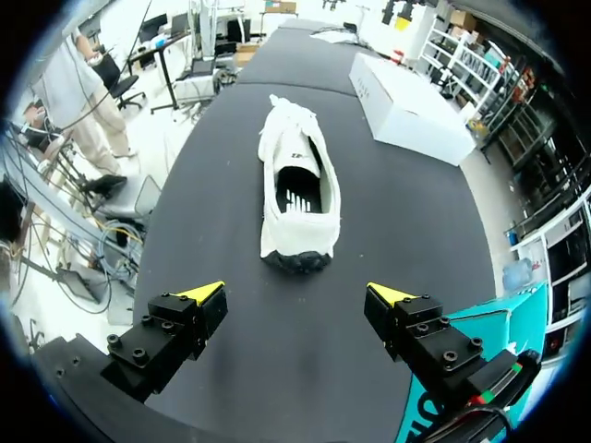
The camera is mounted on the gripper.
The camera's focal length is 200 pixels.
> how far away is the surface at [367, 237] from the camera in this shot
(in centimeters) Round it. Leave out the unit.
28
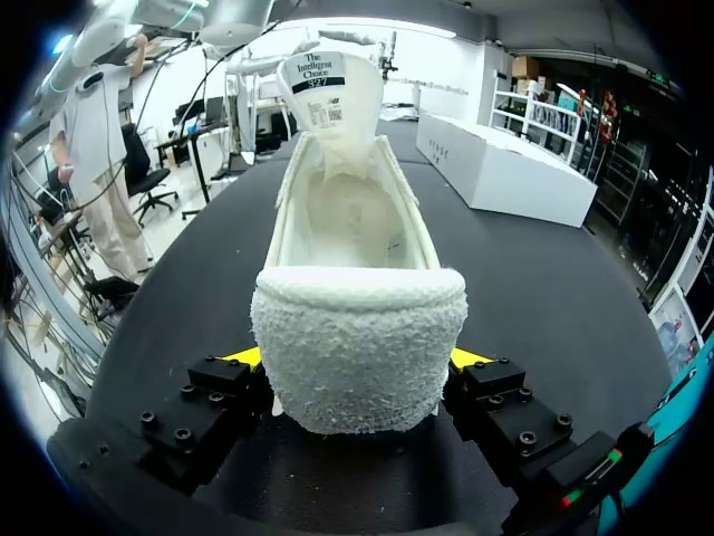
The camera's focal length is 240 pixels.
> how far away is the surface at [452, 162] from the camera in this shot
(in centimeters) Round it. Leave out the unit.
36
